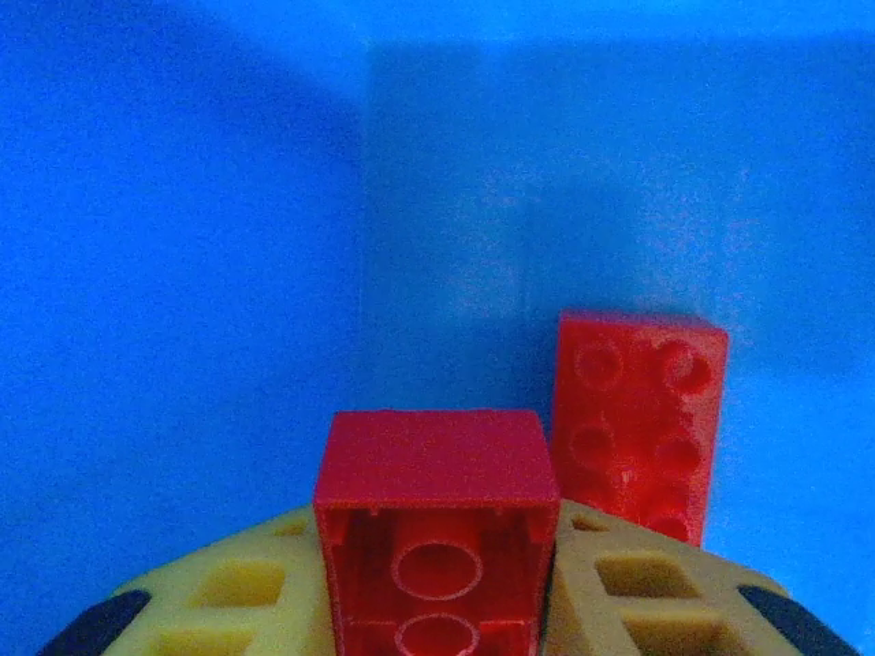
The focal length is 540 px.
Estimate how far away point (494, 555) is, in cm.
7.3
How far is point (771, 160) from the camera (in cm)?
11.1
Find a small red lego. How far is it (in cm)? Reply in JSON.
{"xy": [438, 526], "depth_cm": 6.9}
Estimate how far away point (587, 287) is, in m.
0.126
